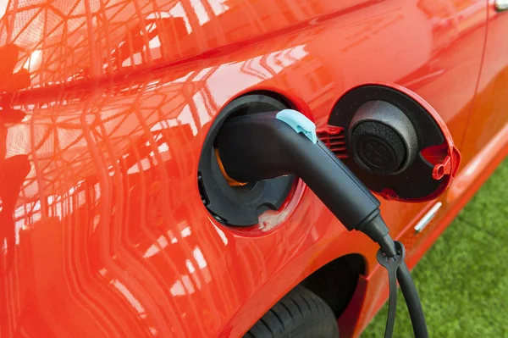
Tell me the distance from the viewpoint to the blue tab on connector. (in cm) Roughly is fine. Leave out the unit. 74
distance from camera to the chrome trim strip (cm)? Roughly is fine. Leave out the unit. 113
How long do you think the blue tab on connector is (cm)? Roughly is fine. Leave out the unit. 4
